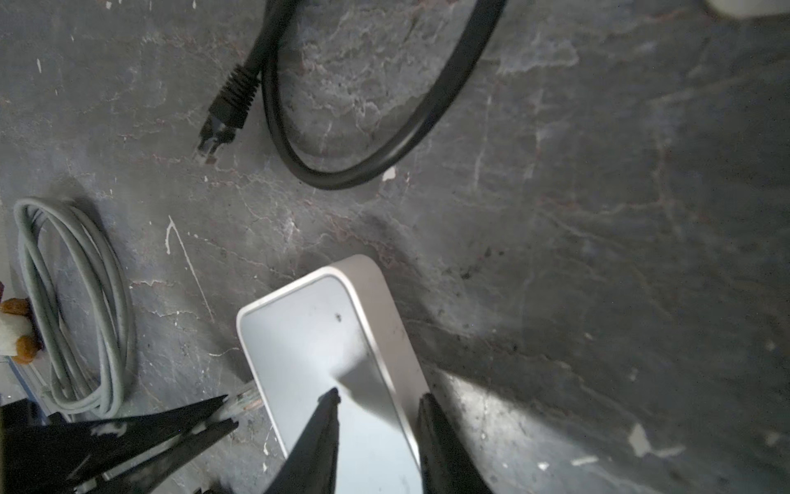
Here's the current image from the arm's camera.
Operator: L/R offset to the black plug from the tips (inches)? A rough figure will do.
Robot: 2 inches left
Operator: the depth at the black plug (inches)? A rough figure will do.
Robot: 4 inches
Operator: In the camera on the hand, the black plug is how much up or down from the gripper center line (inches)? A rough figure will do.
Robot: 3 inches up
